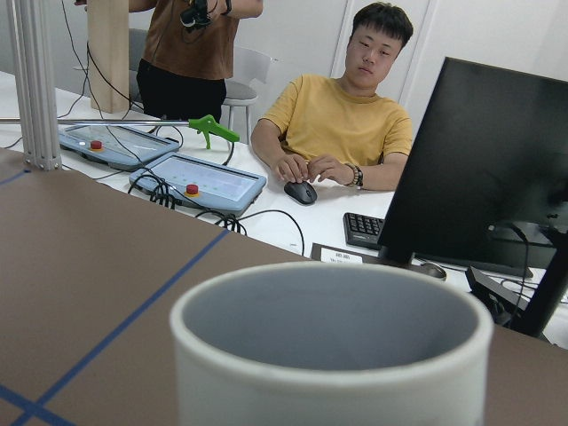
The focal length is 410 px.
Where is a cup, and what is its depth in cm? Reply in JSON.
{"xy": [306, 343], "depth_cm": 15.4}
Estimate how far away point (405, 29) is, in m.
1.30
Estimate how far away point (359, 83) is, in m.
1.41
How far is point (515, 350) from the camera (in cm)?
58.1
